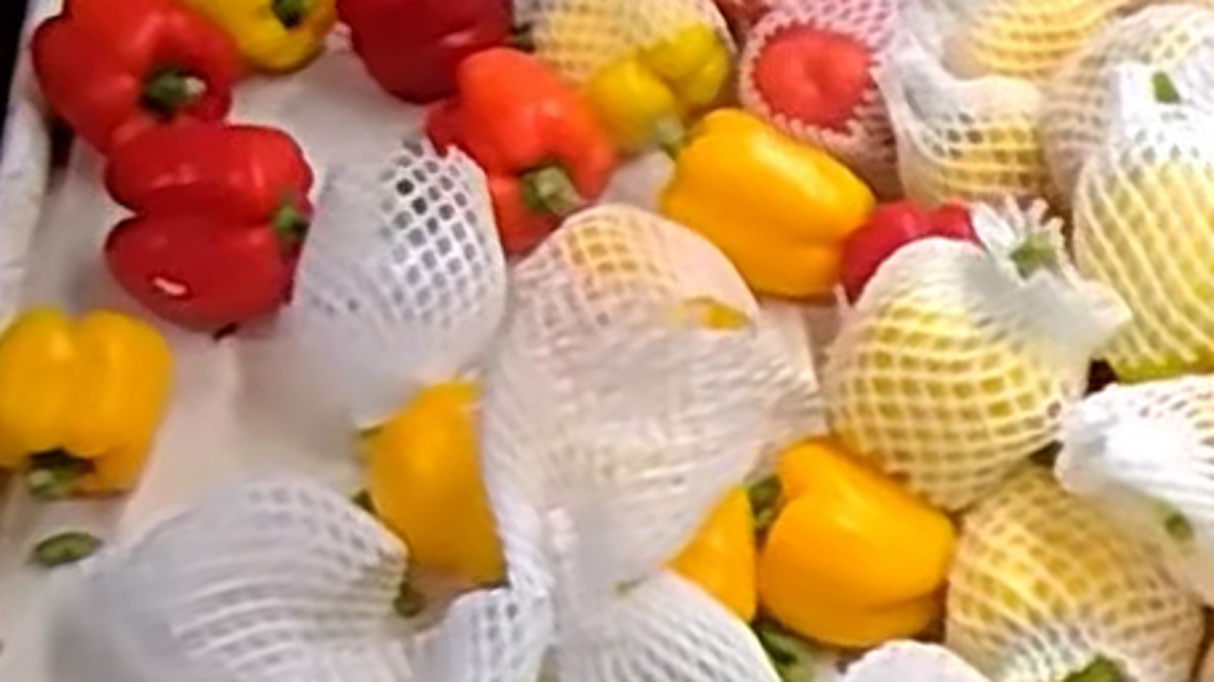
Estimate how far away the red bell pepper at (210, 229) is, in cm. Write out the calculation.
Opposite edges: (214, 121), (214, 337)
Actual size ≈ 10.1 cm
Size in the image = 337 - 121 = 216 px
Focal length ≈ 1840 px
Depth = focal length × actual size / size in the image = 1840 × 10.1 / 216 = 86.0 cm
